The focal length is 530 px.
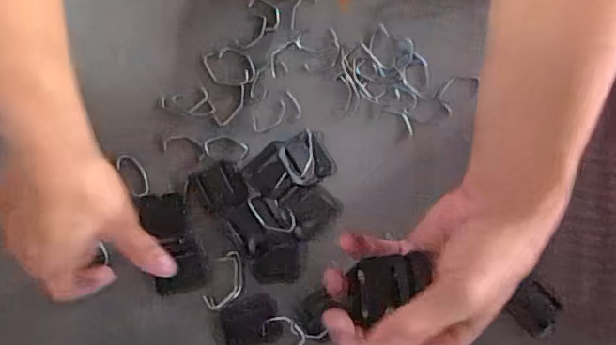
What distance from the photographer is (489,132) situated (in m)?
0.280

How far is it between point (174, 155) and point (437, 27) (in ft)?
0.747

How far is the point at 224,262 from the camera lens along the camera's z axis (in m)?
0.386

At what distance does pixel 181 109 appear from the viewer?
0.412 metres

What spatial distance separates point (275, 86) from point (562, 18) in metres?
0.219

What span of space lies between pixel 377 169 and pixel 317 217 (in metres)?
0.060

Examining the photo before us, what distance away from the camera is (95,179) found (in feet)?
1.020

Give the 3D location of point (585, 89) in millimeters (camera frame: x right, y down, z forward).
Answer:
(132, -39, 251)

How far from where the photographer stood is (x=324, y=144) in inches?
15.91

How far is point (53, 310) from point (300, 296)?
0.176 m

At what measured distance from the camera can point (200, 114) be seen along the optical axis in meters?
0.410

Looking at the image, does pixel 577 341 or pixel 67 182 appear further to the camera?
pixel 577 341

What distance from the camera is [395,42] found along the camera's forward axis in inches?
16.48

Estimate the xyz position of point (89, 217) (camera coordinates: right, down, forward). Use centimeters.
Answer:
(-13.0, 2.7, 31.6)

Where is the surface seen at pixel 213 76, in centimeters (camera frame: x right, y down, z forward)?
(-7.4, -7.6, 41.7)

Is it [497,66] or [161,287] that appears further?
[161,287]

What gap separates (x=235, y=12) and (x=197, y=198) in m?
0.154

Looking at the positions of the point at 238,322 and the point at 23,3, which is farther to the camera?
the point at 238,322

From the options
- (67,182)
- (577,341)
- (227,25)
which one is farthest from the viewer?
(227,25)

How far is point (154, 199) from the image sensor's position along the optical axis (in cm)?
39.3

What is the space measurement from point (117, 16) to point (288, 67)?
14.3 cm

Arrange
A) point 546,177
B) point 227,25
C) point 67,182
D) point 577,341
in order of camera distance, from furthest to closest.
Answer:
point 227,25
point 577,341
point 67,182
point 546,177

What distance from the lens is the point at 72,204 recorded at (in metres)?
0.309
